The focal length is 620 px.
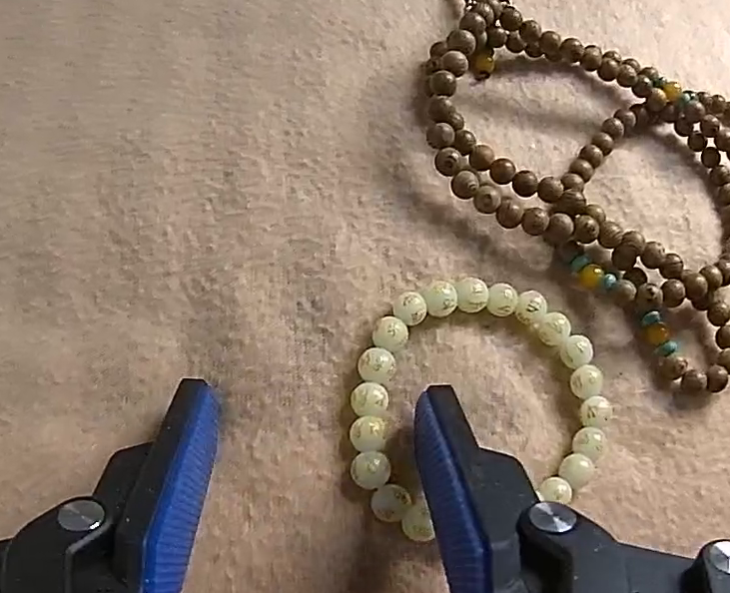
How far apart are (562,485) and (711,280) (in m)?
0.07

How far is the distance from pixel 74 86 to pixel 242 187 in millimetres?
59

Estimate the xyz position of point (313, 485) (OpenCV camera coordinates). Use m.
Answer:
(-0.010, 0.039, 0.122)

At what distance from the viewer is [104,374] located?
0.405 ft

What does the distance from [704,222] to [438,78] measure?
9.0 cm

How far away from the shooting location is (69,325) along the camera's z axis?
12.6 centimetres

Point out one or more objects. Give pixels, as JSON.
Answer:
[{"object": "pale green bead bracelet", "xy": [566, 345]}, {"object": "brown bead necklace", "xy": [595, 183]}]

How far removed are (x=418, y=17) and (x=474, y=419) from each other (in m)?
0.12

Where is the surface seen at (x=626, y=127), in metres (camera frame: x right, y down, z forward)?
(0.078, -0.048, 0.166)

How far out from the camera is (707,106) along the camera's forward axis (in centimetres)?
17.4

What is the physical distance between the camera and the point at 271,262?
0.14m

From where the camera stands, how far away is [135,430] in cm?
12.0

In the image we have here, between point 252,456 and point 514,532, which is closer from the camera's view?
point 514,532

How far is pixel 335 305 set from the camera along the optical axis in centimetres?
13.7

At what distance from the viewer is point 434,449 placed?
103 millimetres

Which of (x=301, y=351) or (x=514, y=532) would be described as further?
(x=301, y=351)

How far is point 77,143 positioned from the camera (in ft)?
0.47

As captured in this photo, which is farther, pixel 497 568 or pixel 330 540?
pixel 330 540
